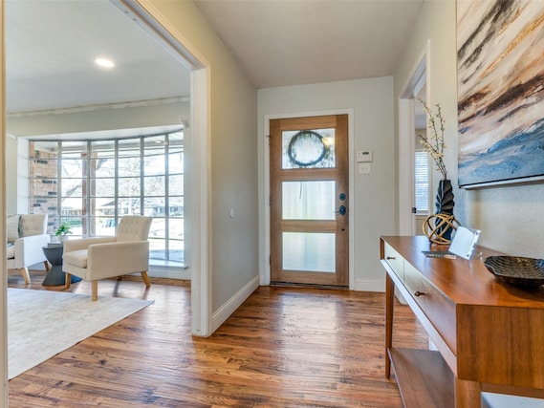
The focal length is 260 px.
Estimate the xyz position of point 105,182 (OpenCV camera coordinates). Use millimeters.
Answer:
(-2755, -368, 4445)

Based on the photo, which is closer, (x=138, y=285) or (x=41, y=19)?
(x=41, y=19)

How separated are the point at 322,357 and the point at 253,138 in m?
2.40

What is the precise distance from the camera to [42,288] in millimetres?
3332

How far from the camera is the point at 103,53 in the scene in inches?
103

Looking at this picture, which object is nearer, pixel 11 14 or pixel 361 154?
pixel 11 14

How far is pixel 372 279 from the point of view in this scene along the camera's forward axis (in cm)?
298

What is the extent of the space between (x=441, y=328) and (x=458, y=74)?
133 cm

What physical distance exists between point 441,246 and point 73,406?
205 cm

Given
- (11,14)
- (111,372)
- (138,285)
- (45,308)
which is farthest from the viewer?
(138,285)

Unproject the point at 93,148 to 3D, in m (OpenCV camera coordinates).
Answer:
(-2.99, -0.93, 4.49)

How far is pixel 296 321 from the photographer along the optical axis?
229cm

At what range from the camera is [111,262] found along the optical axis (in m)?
3.02

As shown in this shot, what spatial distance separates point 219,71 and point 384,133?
1905 mm

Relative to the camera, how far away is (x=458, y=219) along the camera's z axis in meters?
1.39

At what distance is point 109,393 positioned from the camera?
1506 mm

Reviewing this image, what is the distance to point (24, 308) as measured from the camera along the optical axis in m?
2.68

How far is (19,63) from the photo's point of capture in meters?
2.81

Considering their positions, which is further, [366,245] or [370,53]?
[366,245]

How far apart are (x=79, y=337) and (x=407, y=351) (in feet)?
7.89

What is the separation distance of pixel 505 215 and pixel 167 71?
327cm

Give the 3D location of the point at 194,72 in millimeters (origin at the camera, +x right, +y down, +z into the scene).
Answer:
(-609, -1050, 2084)

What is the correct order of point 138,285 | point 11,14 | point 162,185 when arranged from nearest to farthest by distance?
point 11,14 < point 138,285 < point 162,185
